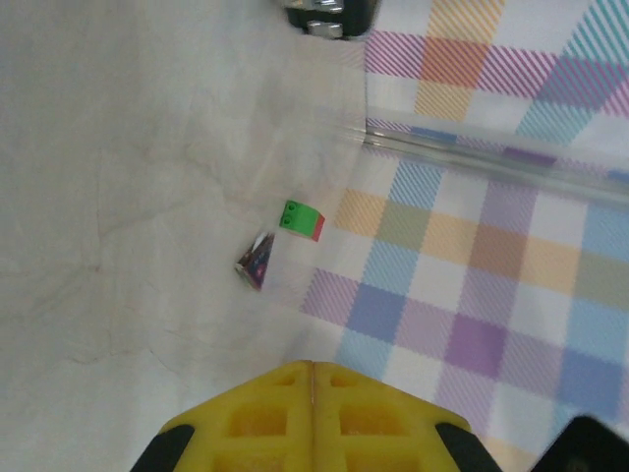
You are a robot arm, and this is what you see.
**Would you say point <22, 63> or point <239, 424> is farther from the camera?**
Point <22, 63>

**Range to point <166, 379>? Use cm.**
29 centimetres

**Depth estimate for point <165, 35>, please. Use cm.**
19 centimetres

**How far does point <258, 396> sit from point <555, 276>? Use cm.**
75 centimetres

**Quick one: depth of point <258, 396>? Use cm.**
7 centimetres

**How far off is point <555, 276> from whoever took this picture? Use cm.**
68 centimetres

